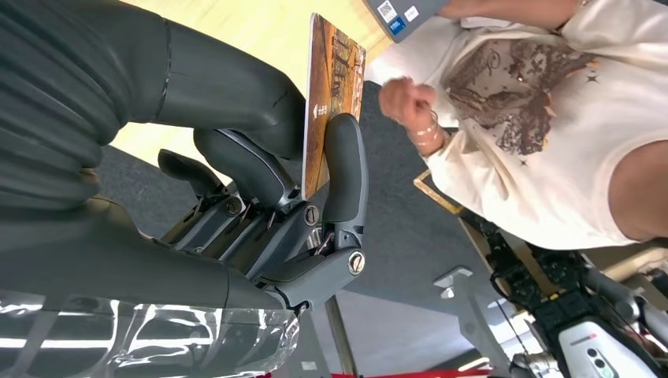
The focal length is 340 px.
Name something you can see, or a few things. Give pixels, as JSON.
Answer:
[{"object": "card", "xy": [330, 94]}]

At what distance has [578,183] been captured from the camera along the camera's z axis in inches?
19.84

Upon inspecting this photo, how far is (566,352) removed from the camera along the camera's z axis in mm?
1348
